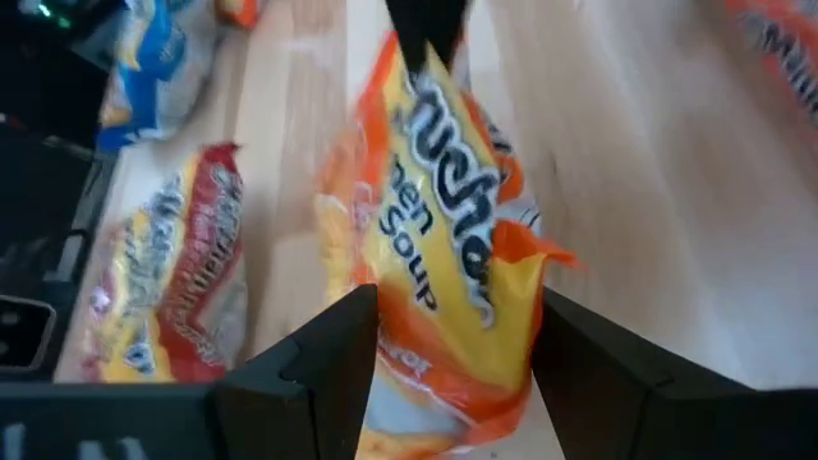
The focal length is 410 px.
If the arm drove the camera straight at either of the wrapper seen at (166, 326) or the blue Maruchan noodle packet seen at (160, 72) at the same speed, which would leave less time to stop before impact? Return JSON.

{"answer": "the wrapper"}

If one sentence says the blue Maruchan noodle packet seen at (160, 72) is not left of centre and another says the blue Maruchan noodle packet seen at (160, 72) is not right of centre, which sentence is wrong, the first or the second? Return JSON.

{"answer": "the first"}

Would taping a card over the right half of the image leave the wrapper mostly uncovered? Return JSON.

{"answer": "yes"}

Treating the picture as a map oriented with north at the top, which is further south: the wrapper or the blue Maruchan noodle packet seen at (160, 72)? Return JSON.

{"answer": "the wrapper"}

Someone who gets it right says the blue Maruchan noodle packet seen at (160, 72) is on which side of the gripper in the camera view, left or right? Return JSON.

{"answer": "left"}

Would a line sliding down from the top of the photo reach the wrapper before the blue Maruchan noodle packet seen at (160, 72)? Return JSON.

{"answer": "no"}

